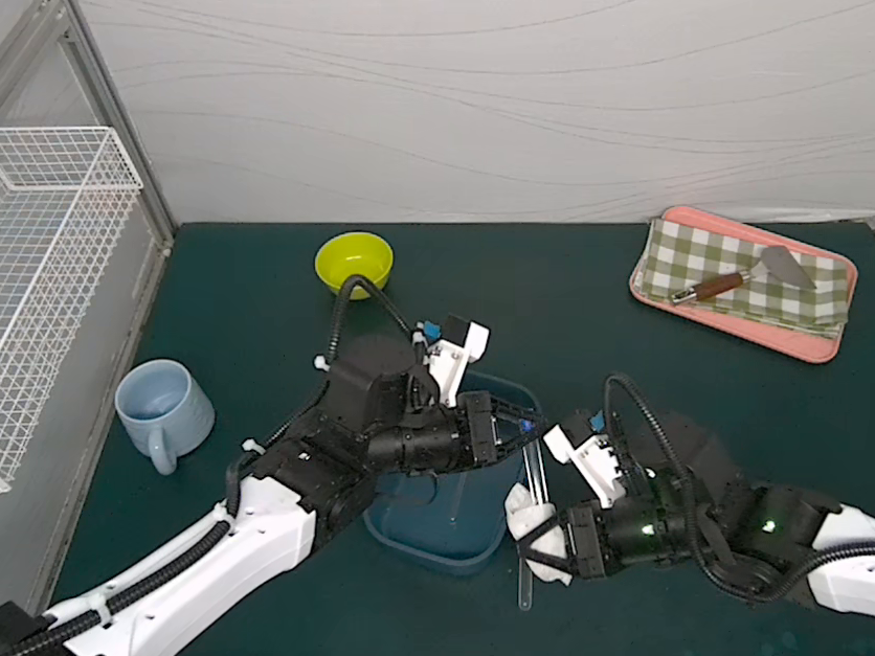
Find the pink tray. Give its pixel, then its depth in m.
(794, 299), 1.142 m
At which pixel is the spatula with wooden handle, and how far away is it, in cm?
(777, 262), 117.6 cm
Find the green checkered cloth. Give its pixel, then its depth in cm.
(717, 264), 118.5 cm
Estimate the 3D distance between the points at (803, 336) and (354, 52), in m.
0.75
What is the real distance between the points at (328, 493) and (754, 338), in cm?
71.8
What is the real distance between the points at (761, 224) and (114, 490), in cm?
102.5
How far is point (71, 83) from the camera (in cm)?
101.5
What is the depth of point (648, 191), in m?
1.23
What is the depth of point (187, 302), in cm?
115.2
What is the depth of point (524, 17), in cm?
99.5
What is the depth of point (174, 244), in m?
1.23
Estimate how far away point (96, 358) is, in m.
1.09
